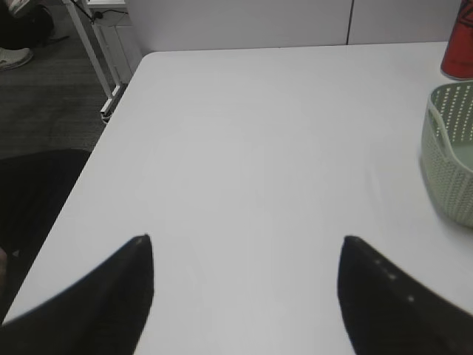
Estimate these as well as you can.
### fingertips to the basket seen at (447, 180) under 20 centimetres? True or false?
False.

